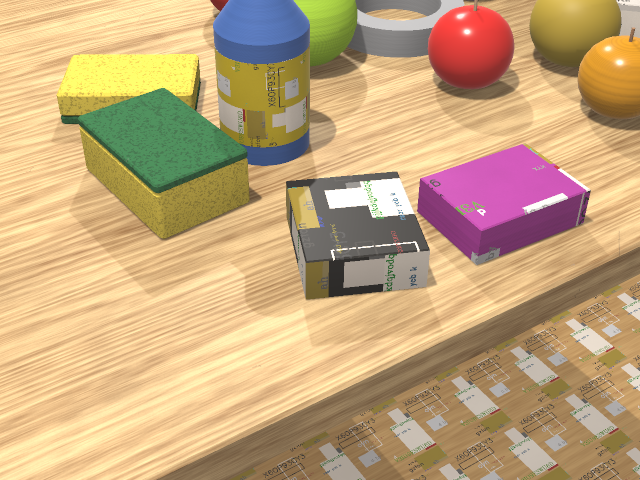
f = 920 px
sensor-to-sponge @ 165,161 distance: 56 centimetres
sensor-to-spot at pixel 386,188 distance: 56 centimetres
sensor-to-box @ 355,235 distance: 52 centimetres
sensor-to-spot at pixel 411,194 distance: 61 centimetres
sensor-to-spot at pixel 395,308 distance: 52 centimetres
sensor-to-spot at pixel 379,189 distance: 56 centimetres
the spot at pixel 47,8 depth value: 83 centimetres
